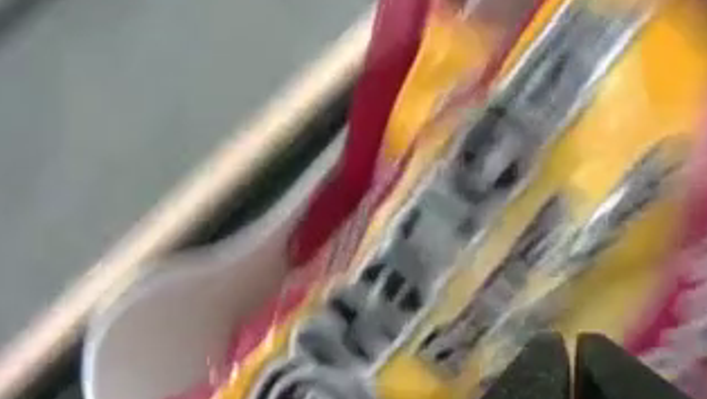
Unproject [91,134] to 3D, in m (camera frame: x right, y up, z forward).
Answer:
(-0.415, 0.104, 1.299)

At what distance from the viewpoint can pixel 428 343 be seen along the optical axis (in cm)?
12.2

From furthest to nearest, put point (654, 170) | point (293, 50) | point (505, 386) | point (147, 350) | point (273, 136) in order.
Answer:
point (293, 50) > point (273, 136) > point (147, 350) > point (654, 170) > point (505, 386)

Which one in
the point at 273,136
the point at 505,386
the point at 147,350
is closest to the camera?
the point at 505,386

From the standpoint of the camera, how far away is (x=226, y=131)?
1235mm

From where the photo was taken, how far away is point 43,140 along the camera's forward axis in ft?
4.348

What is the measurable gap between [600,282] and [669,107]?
32 millimetres

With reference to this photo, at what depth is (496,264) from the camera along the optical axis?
0.121 m

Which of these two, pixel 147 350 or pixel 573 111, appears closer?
pixel 573 111

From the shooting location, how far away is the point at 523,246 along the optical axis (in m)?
0.121

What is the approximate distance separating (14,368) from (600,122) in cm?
19.6

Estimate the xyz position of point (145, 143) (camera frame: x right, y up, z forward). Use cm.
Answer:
(-32.4, 8.8, 126.7)

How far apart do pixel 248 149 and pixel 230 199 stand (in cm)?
1.6

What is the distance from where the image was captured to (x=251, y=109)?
1231mm

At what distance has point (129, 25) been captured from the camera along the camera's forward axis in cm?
133.4

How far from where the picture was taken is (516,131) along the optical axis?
0.394 ft

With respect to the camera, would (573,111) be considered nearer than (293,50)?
Yes

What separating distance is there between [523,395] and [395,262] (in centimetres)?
4.6

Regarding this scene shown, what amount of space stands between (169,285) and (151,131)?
1.152 m

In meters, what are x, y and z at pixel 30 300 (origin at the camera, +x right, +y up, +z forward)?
(-0.495, -0.161, 1.256)

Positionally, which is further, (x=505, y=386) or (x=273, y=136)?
(x=273, y=136)

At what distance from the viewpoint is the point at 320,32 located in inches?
48.02

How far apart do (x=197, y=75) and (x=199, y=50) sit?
0.142 ft
